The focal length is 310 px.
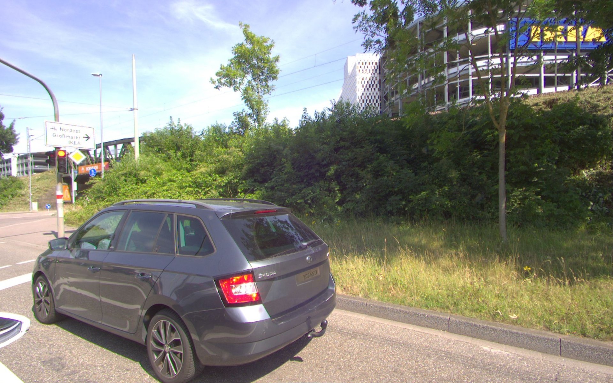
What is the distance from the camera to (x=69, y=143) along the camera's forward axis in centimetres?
1147

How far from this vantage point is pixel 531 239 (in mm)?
7365

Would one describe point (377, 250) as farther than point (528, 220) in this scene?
No

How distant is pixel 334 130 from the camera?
13953 mm

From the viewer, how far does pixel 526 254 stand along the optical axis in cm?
643

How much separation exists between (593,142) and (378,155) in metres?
7.33

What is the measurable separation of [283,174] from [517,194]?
777cm

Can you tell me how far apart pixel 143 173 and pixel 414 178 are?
44.0ft

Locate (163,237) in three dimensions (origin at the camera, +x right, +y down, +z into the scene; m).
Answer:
(-1.56, 0.42, 3.41)

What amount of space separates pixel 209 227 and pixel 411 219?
27.9ft

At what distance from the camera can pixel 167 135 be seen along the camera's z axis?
25871mm

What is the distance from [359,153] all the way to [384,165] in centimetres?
127

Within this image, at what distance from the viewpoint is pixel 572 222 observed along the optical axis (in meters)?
8.44

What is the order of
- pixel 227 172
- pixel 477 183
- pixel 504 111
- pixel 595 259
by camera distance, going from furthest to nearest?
pixel 227 172
pixel 477 183
pixel 504 111
pixel 595 259

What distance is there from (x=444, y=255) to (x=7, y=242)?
45.1 feet

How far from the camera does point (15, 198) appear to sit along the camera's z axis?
149 ft

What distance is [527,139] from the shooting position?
11.2m

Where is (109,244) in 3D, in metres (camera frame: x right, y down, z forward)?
(-2.07, 0.47, 3.28)

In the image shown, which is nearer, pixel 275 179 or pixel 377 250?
pixel 377 250

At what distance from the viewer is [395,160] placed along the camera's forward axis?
1116cm

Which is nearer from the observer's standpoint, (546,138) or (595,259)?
(595,259)

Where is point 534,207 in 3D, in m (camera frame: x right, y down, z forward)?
(6.50, 0.28, 8.94)

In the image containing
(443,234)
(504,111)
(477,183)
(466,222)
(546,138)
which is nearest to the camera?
(504,111)
